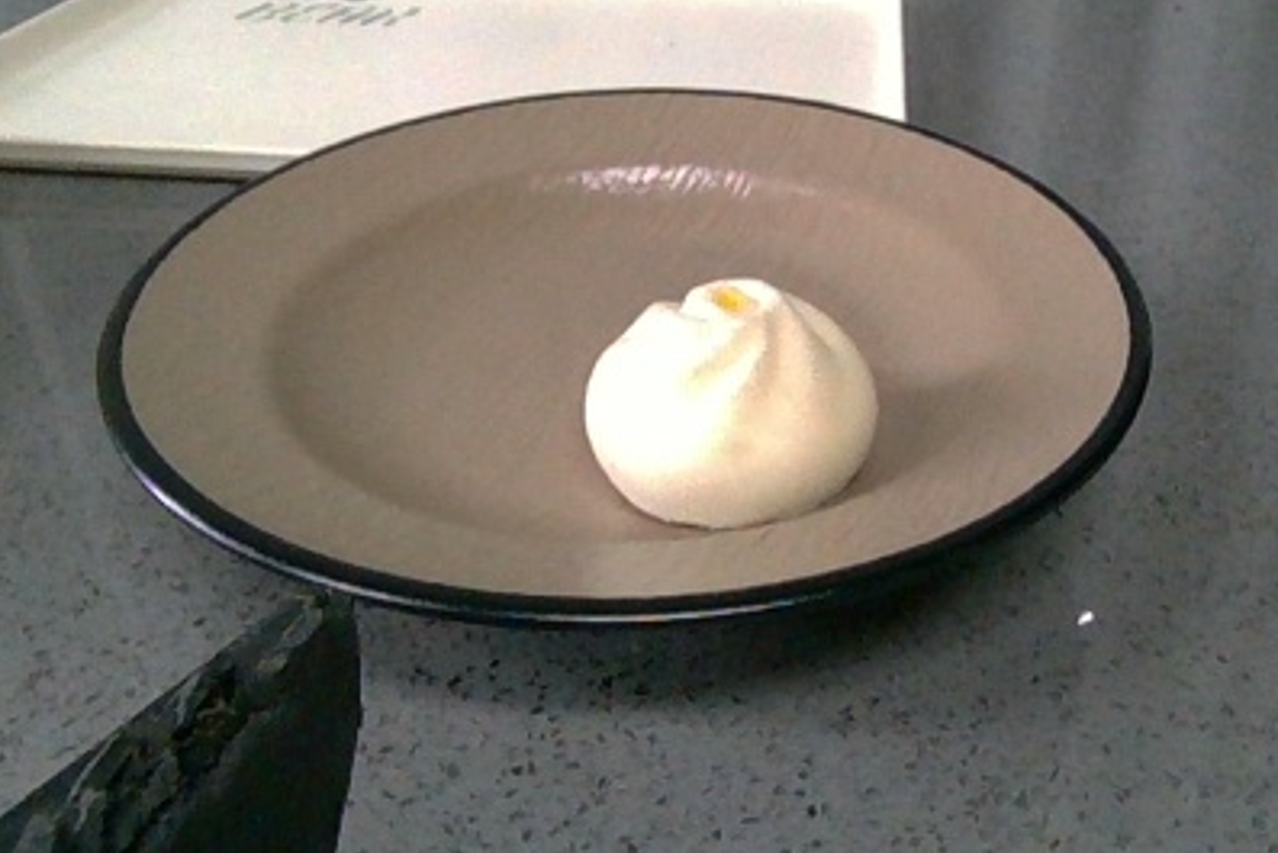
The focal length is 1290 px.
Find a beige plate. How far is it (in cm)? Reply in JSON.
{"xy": [362, 310], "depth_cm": 31.9}
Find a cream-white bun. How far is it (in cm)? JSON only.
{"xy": [732, 403], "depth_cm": 23.7}
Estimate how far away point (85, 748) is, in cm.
23.5
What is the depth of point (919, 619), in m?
0.27
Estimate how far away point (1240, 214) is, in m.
0.45
